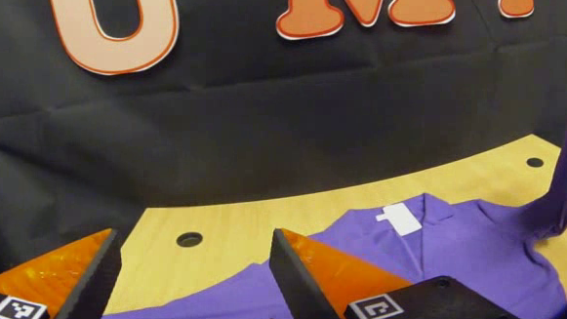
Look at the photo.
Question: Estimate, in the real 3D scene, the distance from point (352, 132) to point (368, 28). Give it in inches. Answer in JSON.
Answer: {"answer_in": 9.8}

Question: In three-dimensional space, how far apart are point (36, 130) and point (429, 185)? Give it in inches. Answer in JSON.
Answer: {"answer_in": 38.2}

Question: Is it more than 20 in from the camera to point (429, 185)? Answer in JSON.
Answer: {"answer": true}

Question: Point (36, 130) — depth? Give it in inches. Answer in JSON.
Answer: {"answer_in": 23.3}

